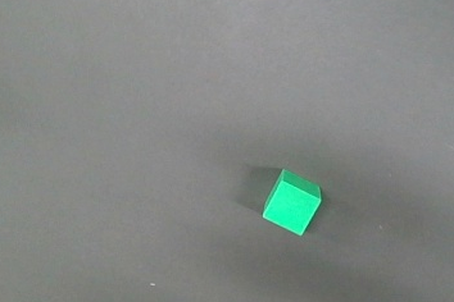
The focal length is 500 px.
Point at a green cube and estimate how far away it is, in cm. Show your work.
Position in the image: (294, 201)
Edges: (281, 226), (304, 179)
Apparent size = sqrt((304 - 281)^2 + (226 - 179)^2) = 52 px
Real size: about 4.3 cm
Distance from the camera = focal length * real size / apparent size = 500 * 4.3 / 52 = 41.3 cm
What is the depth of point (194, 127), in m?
0.414
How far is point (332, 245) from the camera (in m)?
0.437
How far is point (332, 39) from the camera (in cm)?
39.2
